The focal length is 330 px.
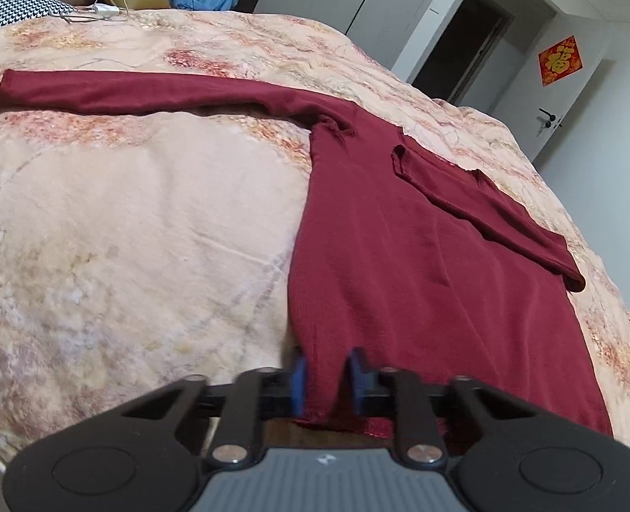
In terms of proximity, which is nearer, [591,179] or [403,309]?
[403,309]

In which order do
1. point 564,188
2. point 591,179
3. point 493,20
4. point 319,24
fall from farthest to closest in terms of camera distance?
point 493,20, point 564,188, point 591,179, point 319,24

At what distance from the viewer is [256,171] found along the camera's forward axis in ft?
0.817

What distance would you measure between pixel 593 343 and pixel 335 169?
0.424m

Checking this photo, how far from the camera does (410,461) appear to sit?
0.179ft

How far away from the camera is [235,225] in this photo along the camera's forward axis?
19.9 centimetres

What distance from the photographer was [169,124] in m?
0.254

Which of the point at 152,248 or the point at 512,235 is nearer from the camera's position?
the point at 152,248

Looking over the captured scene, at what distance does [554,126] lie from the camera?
181.1 cm

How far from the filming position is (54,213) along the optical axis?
0.149 m

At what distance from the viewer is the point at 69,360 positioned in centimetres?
12.2

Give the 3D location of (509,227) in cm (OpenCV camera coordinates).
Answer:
(29.7, -4.8, 44.8)

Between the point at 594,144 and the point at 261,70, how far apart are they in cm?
254.6

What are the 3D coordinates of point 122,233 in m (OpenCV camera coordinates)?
(-0.105, -0.014, 0.161)

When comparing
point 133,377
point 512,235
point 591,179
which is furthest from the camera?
point 591,179

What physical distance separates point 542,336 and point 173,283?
31.8cm

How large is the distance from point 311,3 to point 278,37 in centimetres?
178.2

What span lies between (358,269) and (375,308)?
0.031 m

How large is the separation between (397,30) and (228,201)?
2916 millimetres

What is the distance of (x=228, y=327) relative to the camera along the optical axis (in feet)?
0.517

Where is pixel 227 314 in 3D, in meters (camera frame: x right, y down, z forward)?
(-0.044, 0.029, 0.161)

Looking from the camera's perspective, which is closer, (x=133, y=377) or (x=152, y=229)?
(x=133, y=377)

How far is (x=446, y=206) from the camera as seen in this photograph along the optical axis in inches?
15.12
